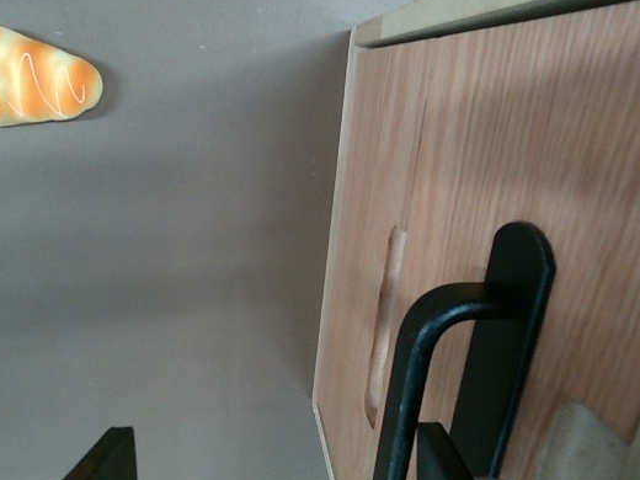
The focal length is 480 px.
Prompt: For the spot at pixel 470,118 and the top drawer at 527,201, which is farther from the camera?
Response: The spot at pixel 470,118 is further.

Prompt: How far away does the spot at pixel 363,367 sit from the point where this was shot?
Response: Maybe 30.8 centimeters.

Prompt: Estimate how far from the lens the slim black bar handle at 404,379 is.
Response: Estimated at 15.2 centimeters.

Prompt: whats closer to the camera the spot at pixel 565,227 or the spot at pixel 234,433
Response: That's the spot at pixel 565,227.

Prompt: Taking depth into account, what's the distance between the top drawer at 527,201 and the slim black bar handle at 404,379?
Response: ~6.7 centimeters

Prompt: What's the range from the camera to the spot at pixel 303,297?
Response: It's 42.5 centimeters away.

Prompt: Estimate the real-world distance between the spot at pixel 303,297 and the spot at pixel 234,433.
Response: I'd say 15.8 centimeters.

